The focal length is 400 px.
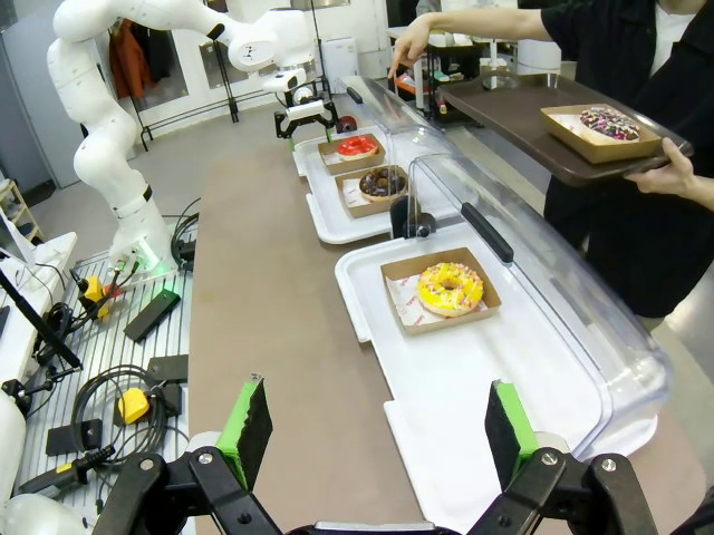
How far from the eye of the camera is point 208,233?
0.808m

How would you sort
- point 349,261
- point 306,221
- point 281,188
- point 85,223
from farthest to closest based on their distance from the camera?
point 85,223 → point 281,188 → point 306,221 → point 349,261

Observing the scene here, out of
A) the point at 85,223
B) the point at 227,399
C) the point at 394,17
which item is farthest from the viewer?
the point at 394,17

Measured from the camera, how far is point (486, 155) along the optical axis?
269.9 cm

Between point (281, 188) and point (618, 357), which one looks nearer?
point (618, 357)

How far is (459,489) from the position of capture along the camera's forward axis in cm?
38.2

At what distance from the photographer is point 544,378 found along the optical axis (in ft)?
1.527

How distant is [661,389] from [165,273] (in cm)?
101.3

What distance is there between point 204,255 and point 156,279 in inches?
11.18

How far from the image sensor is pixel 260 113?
3.678m

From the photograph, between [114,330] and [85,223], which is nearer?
[114,330]

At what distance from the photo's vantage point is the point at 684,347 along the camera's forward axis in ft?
4.486

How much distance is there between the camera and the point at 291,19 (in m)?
0.731

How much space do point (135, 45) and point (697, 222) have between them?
4293 mm

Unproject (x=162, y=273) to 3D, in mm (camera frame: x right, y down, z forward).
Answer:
(-495, -9, 945)

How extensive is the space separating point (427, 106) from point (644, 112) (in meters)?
2.917

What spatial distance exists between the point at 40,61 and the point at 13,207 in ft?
4.980

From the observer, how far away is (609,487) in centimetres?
8.0

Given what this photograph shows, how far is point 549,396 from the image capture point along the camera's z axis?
44.5 cm

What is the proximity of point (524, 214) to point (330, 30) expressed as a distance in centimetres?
396.7

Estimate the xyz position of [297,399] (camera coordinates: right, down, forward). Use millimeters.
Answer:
(-78, 158, 503)

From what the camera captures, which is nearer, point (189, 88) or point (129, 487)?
point (129, 487)

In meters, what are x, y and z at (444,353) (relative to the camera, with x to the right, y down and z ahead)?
(0.113, 0.100, 0.515)
